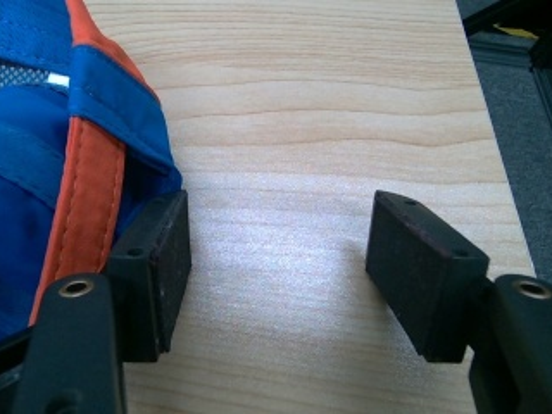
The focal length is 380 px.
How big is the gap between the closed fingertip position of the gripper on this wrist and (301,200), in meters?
0.017

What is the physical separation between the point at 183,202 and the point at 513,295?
0.070 m

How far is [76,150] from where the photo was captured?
7.9 cm

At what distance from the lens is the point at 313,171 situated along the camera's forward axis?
0.130m

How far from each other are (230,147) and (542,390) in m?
0.106

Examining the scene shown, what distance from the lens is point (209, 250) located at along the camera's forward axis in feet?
0.373

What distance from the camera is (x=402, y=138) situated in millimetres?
139

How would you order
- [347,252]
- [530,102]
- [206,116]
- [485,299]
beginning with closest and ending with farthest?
[485,299] < [347,252] < [206,116] < [530,102]

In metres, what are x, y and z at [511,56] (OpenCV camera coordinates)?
(0.896, -0.577, 1.492)

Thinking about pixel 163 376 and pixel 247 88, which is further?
pixel 247 88

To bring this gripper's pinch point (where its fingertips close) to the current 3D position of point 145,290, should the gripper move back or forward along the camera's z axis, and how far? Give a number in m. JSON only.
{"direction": "back", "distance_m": 0.050}

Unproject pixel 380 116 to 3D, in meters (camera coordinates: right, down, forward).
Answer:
(0.039, -0.034, 0.143)

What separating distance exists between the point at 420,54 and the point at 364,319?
0.373ft

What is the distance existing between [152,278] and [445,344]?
59 mm

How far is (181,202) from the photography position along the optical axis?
3.53 inches

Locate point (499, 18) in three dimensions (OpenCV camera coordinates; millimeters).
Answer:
(853, -724, 1493)

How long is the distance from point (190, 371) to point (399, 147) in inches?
3.97

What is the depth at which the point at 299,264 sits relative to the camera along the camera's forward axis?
114 mm

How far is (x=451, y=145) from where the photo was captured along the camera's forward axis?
0.138m

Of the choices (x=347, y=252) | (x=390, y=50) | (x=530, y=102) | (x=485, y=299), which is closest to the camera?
(x=485, y=299)

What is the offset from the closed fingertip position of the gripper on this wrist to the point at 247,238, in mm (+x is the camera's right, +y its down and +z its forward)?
(-10, 1, 4)

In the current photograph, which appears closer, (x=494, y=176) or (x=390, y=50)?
(x=494, y=176)

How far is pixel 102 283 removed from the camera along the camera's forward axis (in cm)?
5.9

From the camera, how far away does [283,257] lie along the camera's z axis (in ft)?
0.377

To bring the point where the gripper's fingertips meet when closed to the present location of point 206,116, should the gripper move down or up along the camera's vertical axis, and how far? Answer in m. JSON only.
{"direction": "up", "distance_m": 0.042}

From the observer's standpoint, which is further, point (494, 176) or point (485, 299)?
point (494, 176)

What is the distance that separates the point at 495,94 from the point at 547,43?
24.2cm
